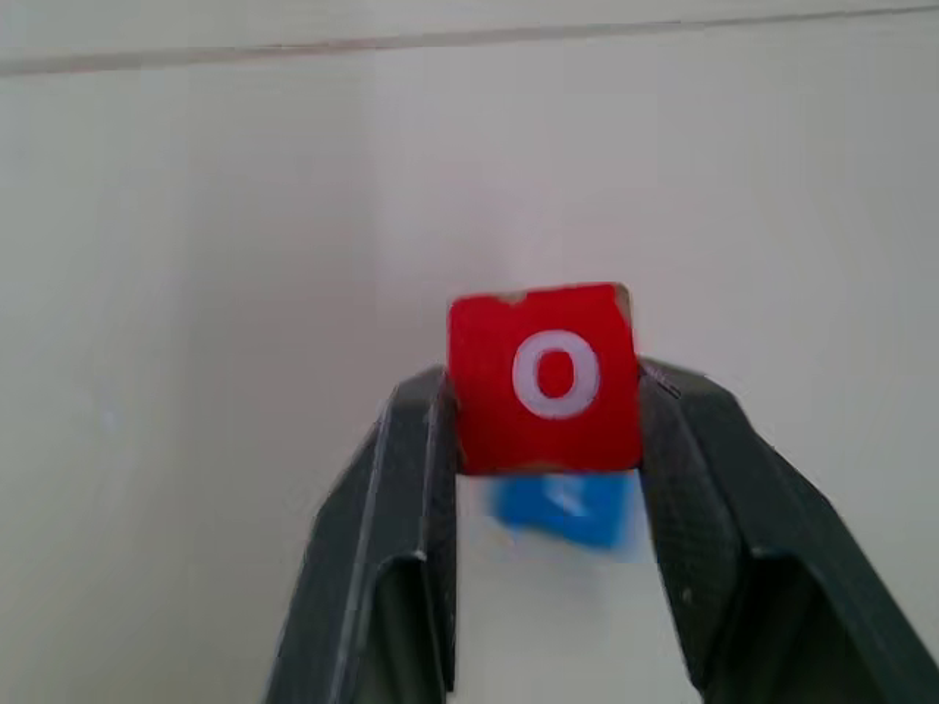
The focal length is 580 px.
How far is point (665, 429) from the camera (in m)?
0.08
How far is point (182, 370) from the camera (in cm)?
14.0
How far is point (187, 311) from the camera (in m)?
0.14
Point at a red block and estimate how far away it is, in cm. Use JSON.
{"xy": [547, 379], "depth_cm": 9.7}
